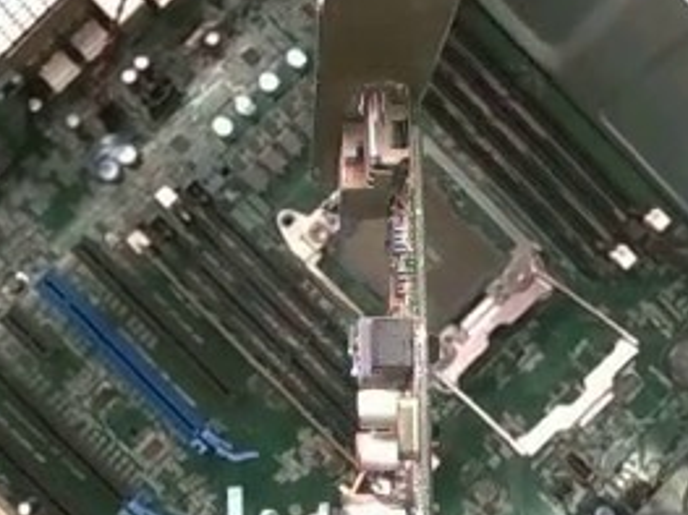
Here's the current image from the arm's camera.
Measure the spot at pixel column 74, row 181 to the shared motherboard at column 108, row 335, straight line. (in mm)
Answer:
Straight-line distance, the spot at pixel column 74, row 181 to the shared motherboard at column 108, row 335: 65 mm.
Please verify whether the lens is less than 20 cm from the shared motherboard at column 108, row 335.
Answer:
No
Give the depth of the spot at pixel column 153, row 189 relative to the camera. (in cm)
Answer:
Looking through the camera, the spot at pixel column 153, row 189 is about 42.7 cm away.
